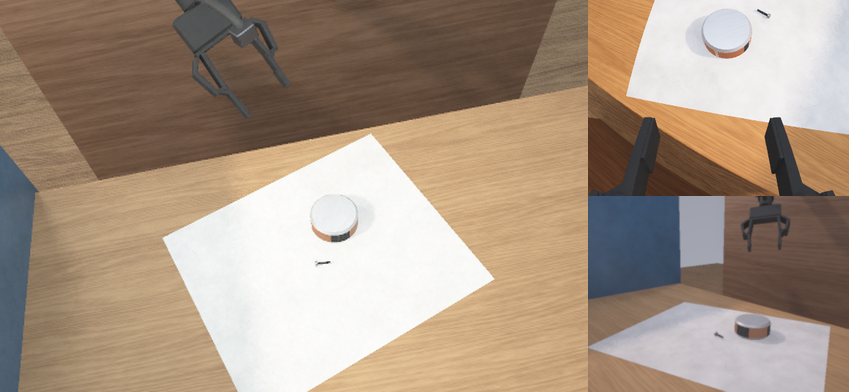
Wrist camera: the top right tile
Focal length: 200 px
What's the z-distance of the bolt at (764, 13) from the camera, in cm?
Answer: 34.4
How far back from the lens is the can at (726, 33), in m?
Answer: 0.314
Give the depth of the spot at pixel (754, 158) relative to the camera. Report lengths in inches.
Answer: 12.3
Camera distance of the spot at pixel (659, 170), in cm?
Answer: 92.9
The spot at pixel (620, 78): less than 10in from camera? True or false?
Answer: False
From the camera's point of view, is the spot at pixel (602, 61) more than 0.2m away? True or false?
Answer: True
